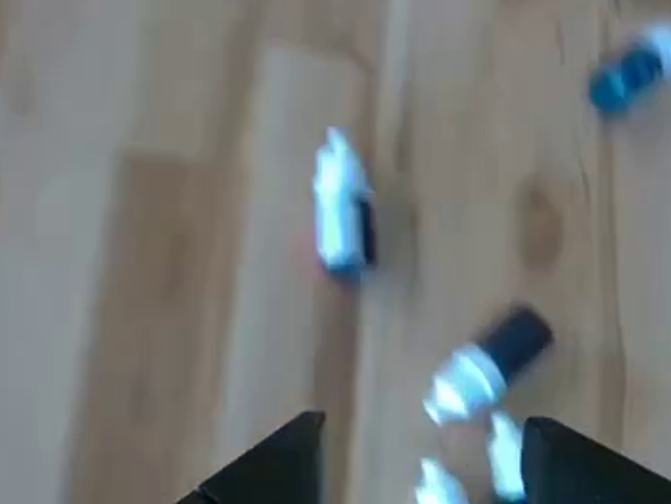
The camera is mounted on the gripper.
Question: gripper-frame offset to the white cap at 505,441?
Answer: right 3.2 cm, down 4.9 cm, forward 9.0 cm

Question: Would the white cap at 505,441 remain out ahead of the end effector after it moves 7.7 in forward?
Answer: no

